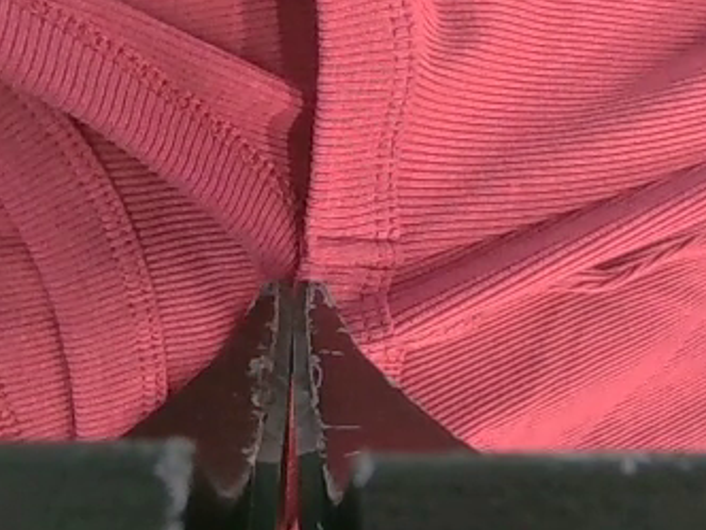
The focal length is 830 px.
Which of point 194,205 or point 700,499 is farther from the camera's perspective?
point 194,205

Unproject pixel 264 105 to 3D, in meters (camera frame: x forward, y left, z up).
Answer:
(0.161, 0.017, 0.031)

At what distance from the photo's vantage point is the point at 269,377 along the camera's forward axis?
9.9cm

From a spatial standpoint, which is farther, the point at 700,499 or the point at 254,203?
the point at 254,203

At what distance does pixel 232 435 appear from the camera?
0.270 feet

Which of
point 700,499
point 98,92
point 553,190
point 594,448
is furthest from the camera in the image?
point 594,448

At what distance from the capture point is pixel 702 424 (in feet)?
0.829

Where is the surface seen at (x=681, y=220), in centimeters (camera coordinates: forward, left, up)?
(20.7, -8.0, 1.1)

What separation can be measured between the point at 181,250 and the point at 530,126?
0.084 metres

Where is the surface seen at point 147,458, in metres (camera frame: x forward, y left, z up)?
(0.035, 0.009, -0.008)

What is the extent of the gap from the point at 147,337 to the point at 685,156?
5.43 inches

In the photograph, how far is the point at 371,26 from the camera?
0.501ft

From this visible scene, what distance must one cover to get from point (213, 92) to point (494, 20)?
2.51 inches

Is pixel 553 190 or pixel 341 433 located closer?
pixel 341 433

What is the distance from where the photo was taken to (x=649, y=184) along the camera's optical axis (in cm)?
20.8

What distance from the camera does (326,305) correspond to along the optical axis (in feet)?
0.427

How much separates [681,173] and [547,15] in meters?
0.057

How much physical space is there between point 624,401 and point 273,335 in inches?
5.83

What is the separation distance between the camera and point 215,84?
0.154 meters

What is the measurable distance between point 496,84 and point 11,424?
0.123 m

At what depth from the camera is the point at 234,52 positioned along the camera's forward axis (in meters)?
0.157

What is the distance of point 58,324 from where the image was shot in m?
0.159

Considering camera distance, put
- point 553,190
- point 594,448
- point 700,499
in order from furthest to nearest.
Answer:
point 594,448 → point 553,190 → point 700,499
